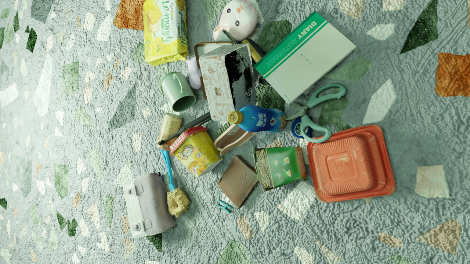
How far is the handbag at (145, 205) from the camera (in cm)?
113.2
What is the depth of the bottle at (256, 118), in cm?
82.4
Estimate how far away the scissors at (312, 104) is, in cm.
81.8
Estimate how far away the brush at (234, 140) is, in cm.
95.7
